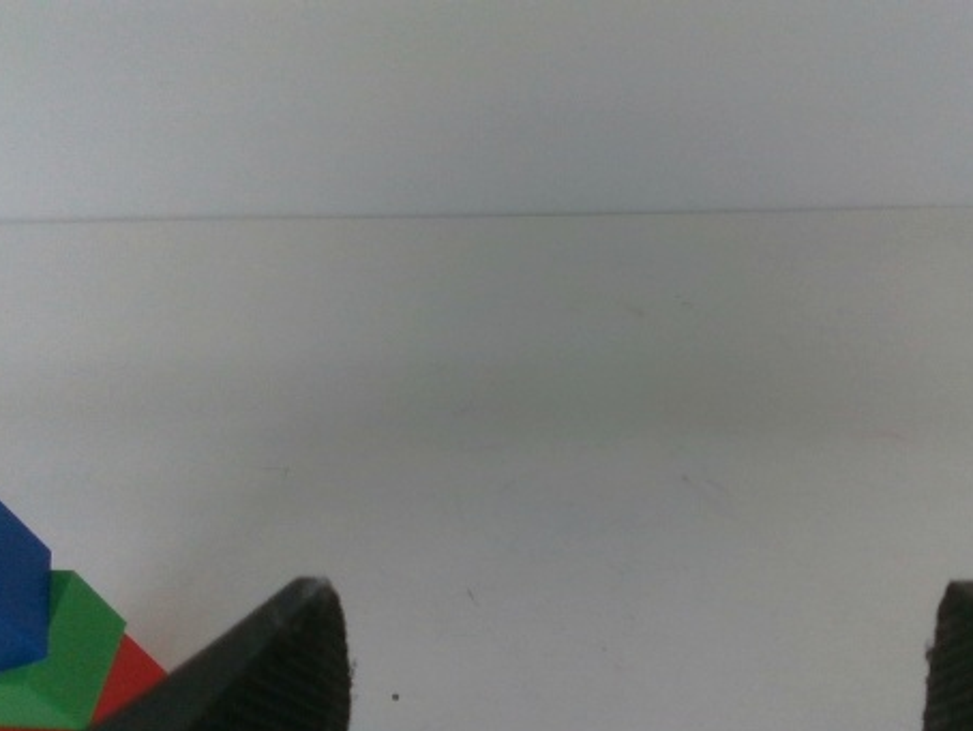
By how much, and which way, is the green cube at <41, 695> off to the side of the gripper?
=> 22.1 cm left or so.
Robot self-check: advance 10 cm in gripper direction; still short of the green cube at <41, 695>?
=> yes
